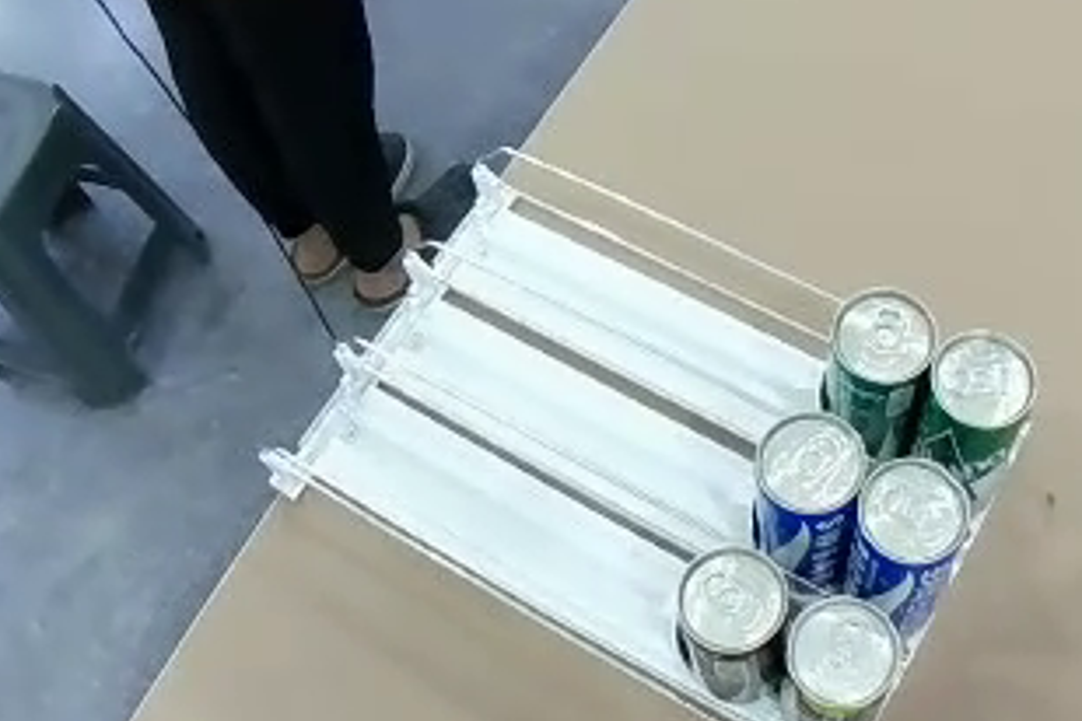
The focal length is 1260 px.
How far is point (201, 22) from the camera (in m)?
1.294
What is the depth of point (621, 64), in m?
0.863
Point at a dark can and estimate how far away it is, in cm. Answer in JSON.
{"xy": [887, 334], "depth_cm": 59.8}
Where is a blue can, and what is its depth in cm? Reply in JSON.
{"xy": [912, 537], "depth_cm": 55.8}
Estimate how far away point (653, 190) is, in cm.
81.5
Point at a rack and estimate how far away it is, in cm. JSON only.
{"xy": [551, 414], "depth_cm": 74.8}
